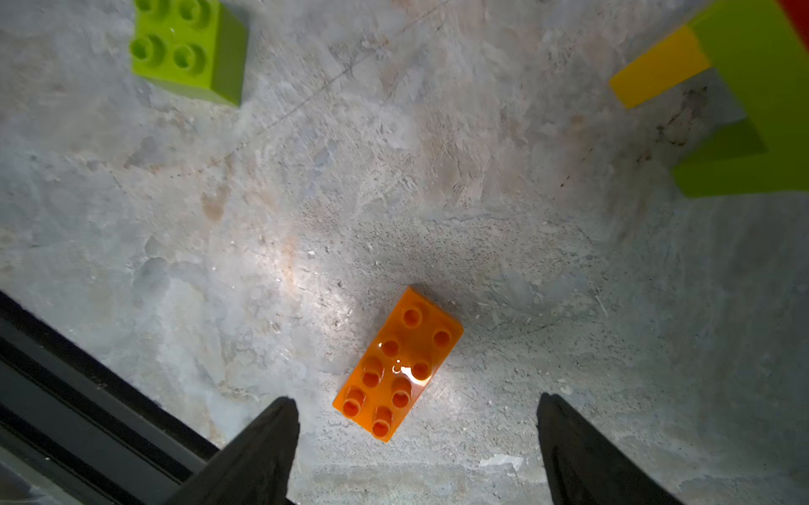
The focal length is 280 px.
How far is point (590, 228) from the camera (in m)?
0.136
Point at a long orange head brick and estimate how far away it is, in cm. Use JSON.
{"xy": [419, 333], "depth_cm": 12.8}
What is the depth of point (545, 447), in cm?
9.4
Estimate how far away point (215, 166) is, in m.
0.131
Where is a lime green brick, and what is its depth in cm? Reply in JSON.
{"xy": [189, 43], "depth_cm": 11.0}
